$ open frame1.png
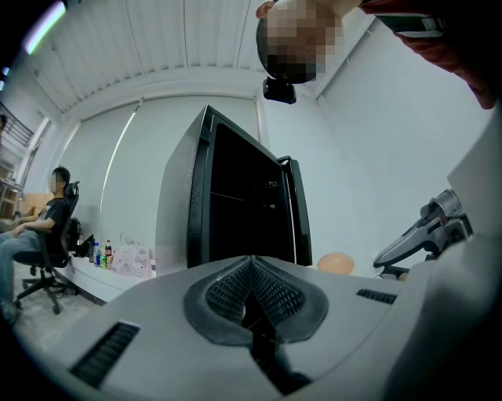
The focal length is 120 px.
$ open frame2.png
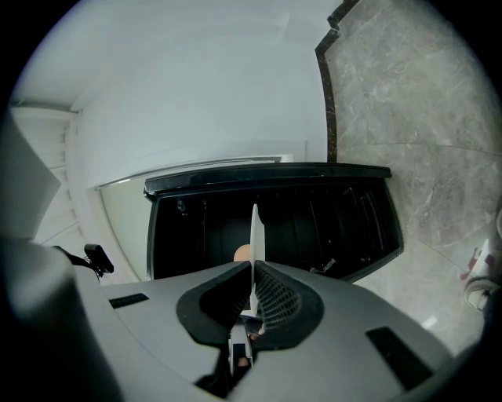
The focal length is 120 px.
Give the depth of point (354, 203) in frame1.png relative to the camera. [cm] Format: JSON {"result_cm": 121.4}
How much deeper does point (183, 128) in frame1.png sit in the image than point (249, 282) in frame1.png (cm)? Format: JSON {"result_cm": 105.6}
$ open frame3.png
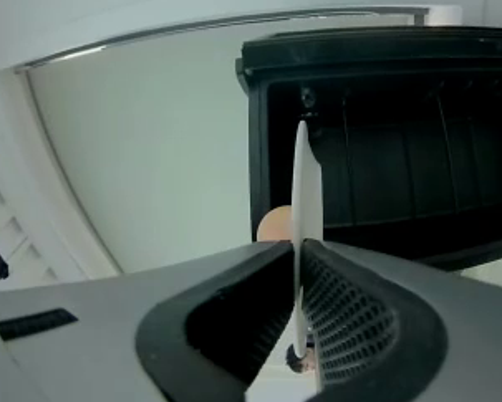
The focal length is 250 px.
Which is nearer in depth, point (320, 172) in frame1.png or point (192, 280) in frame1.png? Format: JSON {"result": "point (192, 280) in frame1.png"}
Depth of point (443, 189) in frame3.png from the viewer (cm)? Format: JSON {"result_cm": 65.1}
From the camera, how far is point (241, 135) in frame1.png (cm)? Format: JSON {"result_cm": 33.5}
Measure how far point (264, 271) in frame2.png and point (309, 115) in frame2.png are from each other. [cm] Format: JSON {"result_cm": 104.7}
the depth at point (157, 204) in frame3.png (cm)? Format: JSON {"result_cm": 166.3}
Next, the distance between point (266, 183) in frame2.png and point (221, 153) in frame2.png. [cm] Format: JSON {"result_cm": 55.9}
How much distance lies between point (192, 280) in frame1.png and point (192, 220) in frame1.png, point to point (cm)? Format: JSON {"result_cm": 12.4}
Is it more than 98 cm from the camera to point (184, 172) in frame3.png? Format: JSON {"result": true}
